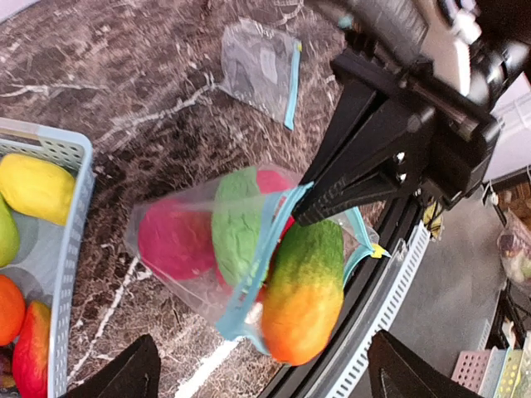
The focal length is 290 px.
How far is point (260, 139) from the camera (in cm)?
39.6
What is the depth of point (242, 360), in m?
0.304
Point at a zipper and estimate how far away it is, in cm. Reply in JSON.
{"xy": [264, 249], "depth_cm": 13.7}
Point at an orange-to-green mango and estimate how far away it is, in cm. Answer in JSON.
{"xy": [307, 290], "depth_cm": 16.6}
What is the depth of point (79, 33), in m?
0.333
